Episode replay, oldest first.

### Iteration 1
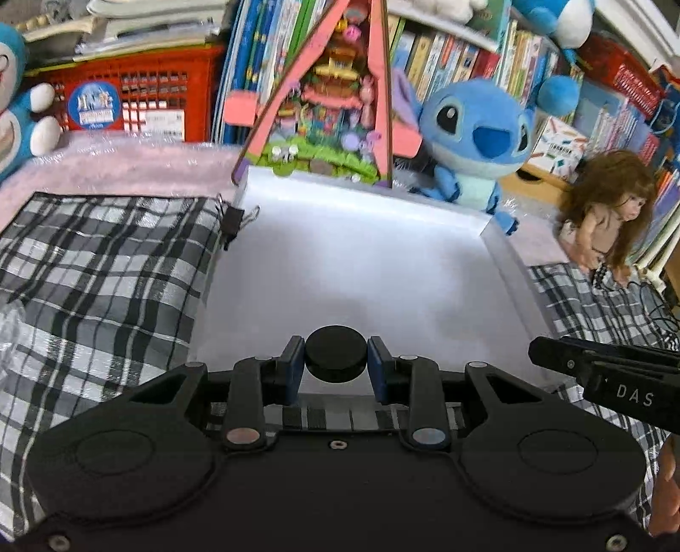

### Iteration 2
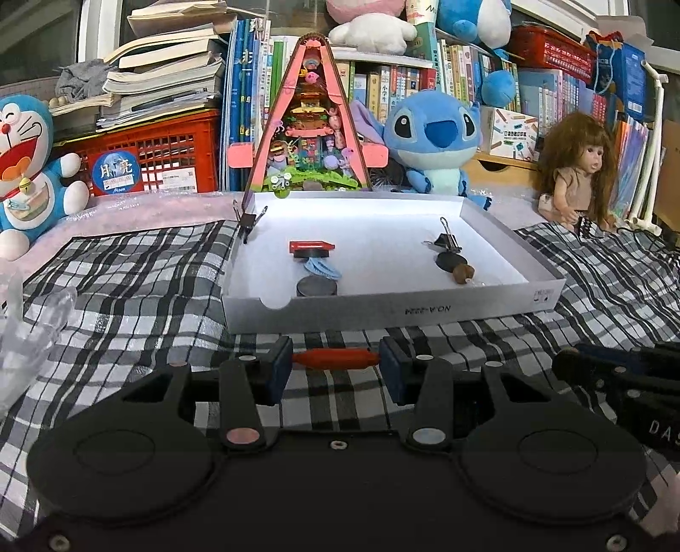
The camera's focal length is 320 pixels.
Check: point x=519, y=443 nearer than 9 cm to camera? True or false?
True

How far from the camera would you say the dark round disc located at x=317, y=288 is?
25.5 cm

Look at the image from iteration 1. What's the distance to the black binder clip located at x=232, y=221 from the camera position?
24.0 cm

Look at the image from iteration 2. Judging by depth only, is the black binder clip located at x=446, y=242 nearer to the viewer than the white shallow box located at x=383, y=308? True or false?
False

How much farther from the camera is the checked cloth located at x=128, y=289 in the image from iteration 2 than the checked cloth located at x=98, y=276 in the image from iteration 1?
4.6 cm

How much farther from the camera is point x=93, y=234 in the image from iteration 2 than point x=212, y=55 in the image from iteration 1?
5.2 cm

